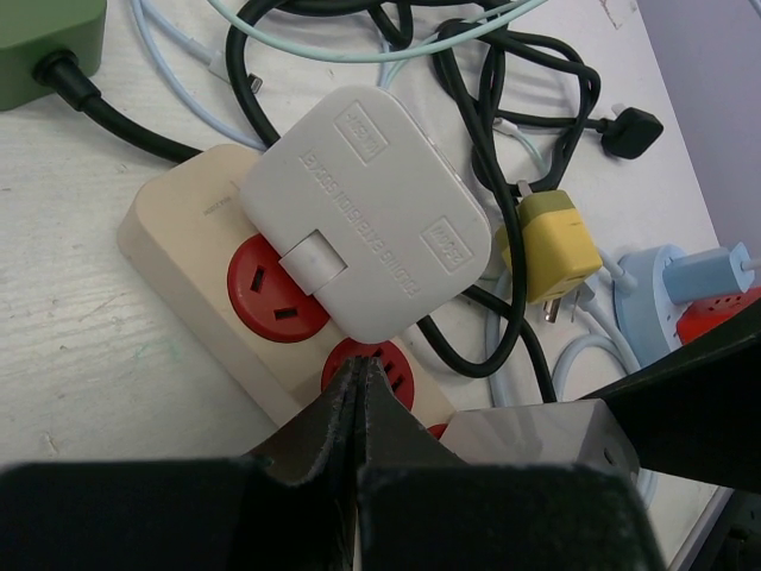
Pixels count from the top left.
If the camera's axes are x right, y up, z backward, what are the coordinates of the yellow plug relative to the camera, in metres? (0.080, 0.017, -0.214)
